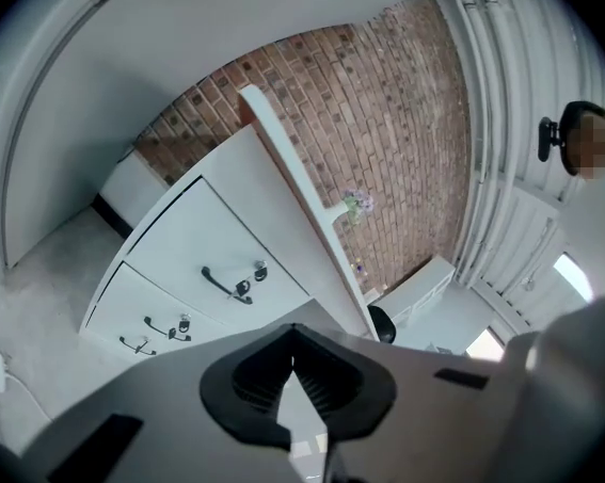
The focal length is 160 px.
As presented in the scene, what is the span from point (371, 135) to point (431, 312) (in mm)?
2671

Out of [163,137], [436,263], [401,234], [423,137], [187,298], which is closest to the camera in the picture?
[187,298]

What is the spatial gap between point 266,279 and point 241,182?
0.541ft

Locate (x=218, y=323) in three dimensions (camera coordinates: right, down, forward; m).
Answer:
(-0.175, 0.172, 0.289)

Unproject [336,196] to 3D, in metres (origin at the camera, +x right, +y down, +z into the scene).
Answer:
(0.186, -0.243, 0.854)

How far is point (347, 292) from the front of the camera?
1.326 ft

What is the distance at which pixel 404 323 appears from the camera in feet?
6.30

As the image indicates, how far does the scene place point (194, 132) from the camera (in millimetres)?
491

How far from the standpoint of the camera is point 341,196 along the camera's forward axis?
86.5 centimetres

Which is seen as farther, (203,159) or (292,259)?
(292,259)

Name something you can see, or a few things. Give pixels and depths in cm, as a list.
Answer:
- top drawer [224,285]: 24.5 cm

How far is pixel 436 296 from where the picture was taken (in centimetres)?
169.5

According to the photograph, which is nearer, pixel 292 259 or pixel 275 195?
pixel 275 195

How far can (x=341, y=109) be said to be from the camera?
0.62 m

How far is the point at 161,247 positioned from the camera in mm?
178

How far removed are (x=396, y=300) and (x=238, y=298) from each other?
1.71m

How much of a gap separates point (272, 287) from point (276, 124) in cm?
25.0

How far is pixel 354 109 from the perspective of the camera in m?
0.63
